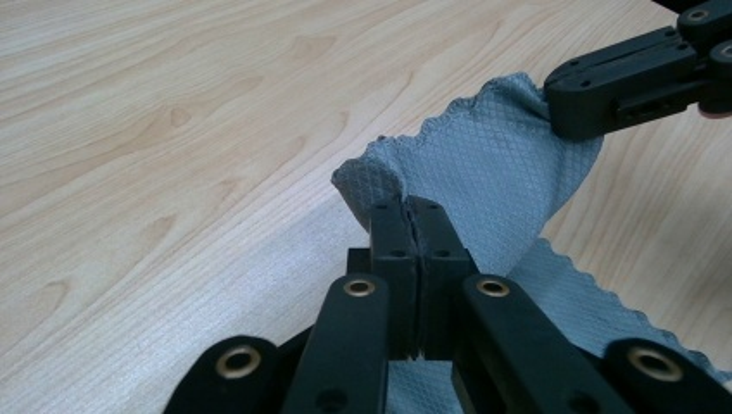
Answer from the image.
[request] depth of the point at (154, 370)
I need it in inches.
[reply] Around 5.9 inches.
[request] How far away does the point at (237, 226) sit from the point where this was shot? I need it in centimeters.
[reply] Around 18.7 centimeters.
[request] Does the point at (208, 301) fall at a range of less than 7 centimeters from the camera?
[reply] No.
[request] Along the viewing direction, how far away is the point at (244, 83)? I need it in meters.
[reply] Around 0.240 meters.
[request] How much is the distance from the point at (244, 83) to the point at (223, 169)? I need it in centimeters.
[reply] Around 7.0 centimeters.
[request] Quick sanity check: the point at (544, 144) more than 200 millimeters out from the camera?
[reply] No.
